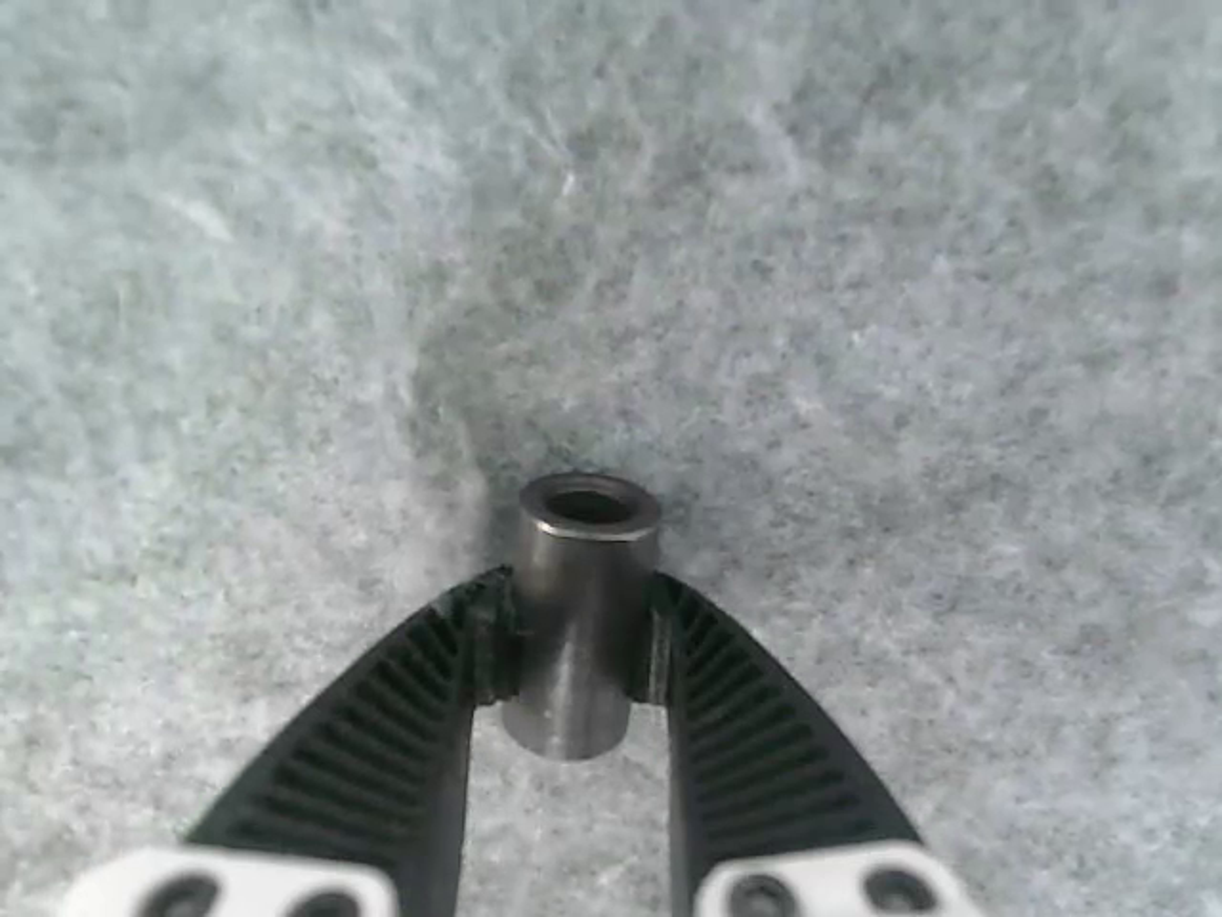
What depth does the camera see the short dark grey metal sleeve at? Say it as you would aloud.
eleven centimetres
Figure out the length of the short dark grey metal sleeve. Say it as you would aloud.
four centimetres
